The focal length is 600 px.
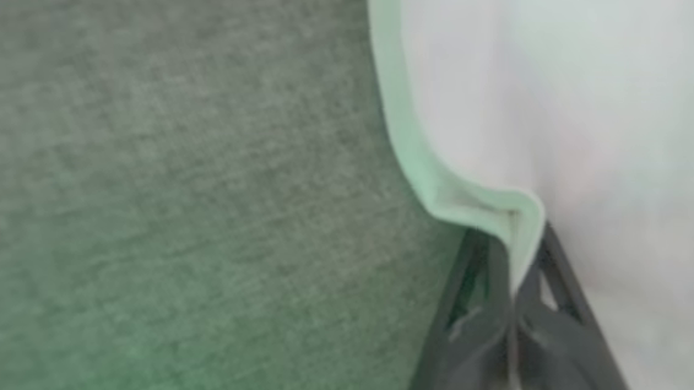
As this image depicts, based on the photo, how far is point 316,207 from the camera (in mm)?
88

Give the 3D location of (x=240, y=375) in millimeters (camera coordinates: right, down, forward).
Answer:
(-14, 25, 90)

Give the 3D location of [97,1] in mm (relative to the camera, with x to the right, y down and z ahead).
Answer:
(-30, -24, 80)

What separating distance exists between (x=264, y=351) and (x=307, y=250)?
0.015m

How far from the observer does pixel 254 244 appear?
3.43 inches

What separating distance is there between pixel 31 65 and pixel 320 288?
0.149 ft

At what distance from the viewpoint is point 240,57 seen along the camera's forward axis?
0.081m

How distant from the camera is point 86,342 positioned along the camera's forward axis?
8.9cm

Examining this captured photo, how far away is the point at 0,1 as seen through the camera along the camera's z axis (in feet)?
0.264

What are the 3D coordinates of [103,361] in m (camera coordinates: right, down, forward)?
(-0.031, 0.021, 0.090)

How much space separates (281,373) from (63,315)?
28 mm

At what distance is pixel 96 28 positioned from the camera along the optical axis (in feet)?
0.263

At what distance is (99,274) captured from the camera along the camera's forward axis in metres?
0.087

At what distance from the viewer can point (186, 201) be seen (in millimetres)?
85

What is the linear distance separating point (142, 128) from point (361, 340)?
4.2cm

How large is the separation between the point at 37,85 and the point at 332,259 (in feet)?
0.139

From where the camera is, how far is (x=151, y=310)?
88 mm

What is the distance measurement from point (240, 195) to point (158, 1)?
1.04 inches
